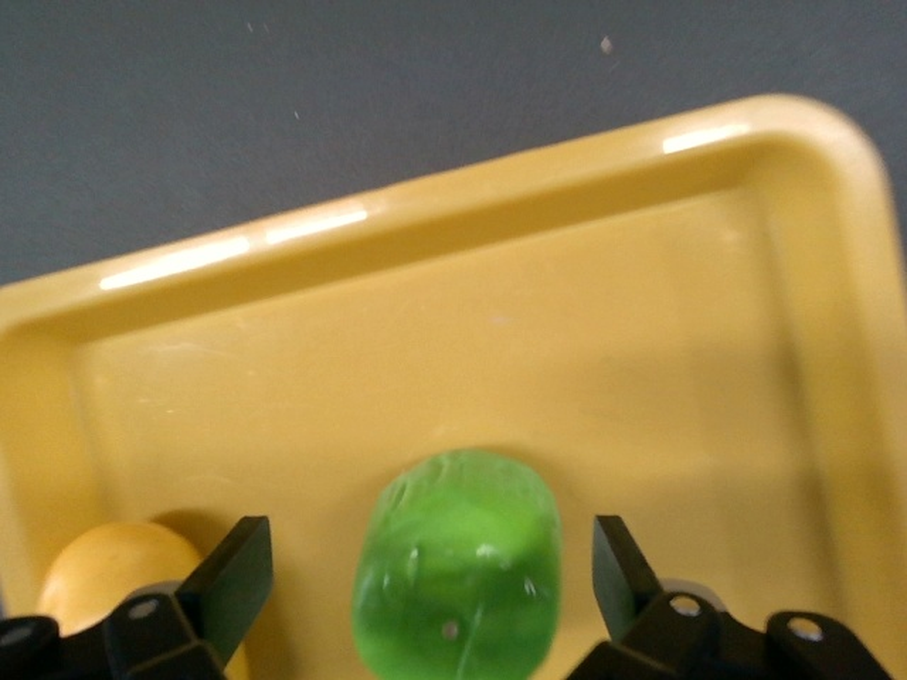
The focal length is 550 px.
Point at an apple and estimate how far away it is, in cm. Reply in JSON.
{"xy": [457, 574], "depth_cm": 15.2}
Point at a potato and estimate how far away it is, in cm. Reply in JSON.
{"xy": [114, 560], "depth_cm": 18.6}
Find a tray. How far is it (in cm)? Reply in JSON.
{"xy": [427, 211], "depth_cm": 18.6}
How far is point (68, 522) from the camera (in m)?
0.216
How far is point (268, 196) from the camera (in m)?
0.226
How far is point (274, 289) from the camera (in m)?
0.216
